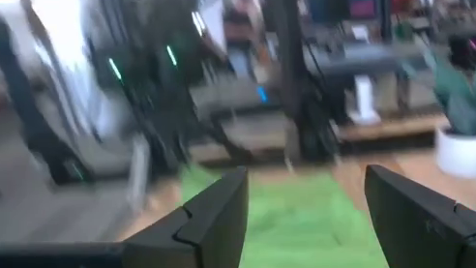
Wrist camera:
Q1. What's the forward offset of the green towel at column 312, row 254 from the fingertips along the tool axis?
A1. approx. 21.8 centimeters

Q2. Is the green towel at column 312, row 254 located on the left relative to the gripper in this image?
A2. no

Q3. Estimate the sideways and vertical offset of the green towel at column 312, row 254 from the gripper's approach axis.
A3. right: 3.7 centimeters, down: 24.3 centimeters

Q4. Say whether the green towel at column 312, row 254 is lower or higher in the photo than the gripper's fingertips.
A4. lower

